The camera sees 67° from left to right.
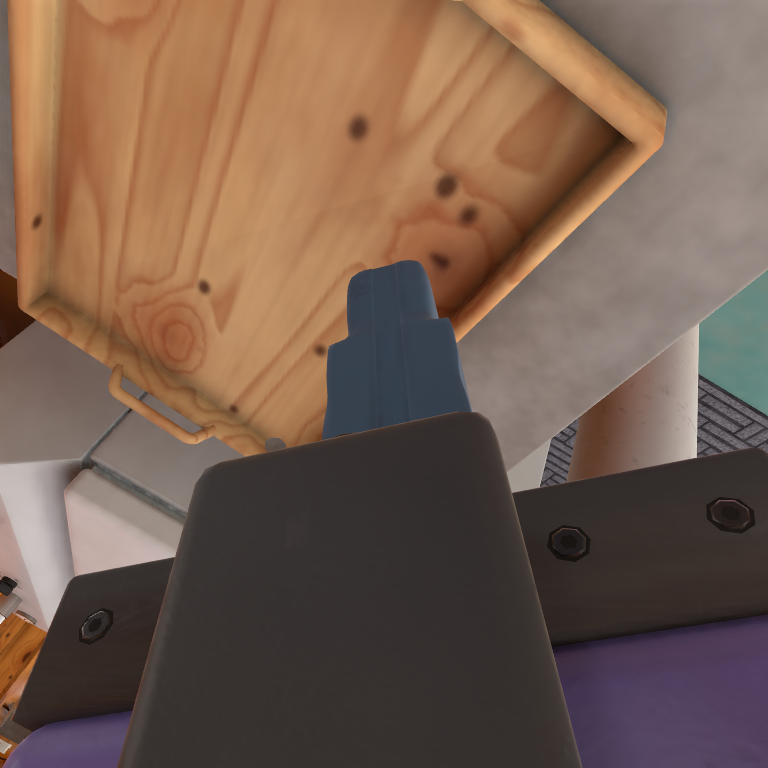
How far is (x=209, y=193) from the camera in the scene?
36.8cm

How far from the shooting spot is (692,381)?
61.0 cm

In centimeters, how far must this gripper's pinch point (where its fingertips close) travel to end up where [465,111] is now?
16.5

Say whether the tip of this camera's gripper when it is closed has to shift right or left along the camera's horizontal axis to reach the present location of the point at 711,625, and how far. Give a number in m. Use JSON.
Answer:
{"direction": "right", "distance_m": 0.029}

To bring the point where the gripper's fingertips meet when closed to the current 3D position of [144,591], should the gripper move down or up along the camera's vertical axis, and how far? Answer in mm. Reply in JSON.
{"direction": "down", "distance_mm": 48}

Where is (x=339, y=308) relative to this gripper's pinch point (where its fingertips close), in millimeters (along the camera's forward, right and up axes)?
(238, -34, 31)

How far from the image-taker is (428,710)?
0.037 metres

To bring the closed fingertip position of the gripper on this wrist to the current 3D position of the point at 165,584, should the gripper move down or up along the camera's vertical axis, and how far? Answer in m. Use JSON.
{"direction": "down", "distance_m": 0.047}

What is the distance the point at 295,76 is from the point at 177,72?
0.074m

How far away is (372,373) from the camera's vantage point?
0.115m

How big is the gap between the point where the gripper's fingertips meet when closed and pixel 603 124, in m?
0.167

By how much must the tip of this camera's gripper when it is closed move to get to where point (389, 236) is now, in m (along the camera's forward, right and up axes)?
(0.183, 0.000, 0.067)

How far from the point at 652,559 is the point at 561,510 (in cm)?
1.1

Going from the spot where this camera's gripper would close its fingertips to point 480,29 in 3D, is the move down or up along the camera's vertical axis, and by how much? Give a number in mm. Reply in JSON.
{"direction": "up", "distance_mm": 133}

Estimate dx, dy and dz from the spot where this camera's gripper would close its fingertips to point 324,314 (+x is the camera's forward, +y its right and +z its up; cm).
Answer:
(24.8, -4.5, 2.8)

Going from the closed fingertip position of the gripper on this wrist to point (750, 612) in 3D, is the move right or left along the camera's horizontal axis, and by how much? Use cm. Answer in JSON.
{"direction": "right", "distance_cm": 3.3}

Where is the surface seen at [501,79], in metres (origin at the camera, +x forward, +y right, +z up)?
(0.260, 0.053, 0.137)

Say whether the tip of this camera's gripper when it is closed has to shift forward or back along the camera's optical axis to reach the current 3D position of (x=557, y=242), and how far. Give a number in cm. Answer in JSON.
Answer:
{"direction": "forward", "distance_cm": 11.9}

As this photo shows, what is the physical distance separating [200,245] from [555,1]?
266mm

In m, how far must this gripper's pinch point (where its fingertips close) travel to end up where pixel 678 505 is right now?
0.101
